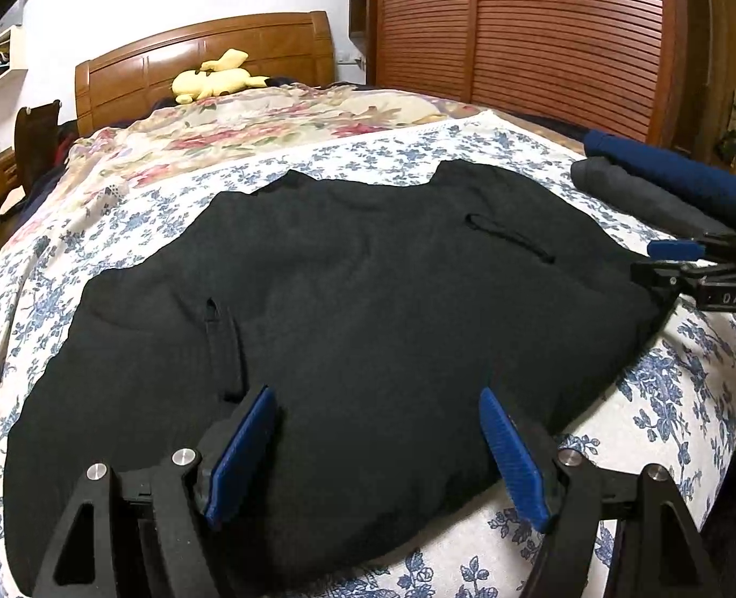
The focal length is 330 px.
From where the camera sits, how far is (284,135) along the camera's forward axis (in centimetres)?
64.3

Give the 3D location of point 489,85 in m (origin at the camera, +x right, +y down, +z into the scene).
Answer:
(0.373, -0.672, 0.835)

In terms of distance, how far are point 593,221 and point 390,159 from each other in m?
0.32

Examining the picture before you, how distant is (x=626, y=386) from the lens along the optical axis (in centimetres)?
14.2

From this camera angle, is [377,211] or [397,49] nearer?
[377,211]

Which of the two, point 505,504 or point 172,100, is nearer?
point 505,504

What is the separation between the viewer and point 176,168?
51.6 cm

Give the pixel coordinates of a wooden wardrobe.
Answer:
(524,37)

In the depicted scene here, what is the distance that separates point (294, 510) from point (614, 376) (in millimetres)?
165

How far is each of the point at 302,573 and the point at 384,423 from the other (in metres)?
0.07

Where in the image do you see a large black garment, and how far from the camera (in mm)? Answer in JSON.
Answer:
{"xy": [363, 312], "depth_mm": 166}

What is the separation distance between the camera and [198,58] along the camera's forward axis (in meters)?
1.09

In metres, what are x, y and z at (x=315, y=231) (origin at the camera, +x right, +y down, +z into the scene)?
(-0.036, -0.047, 0.228)

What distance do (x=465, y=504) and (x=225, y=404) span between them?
0.357 ft

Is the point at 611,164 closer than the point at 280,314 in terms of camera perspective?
No

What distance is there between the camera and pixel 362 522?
0.09m

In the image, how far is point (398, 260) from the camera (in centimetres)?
20.4

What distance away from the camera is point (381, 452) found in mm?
110

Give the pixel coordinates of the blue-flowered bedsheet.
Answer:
(669, 375)

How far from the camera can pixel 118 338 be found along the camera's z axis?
0.16 meters
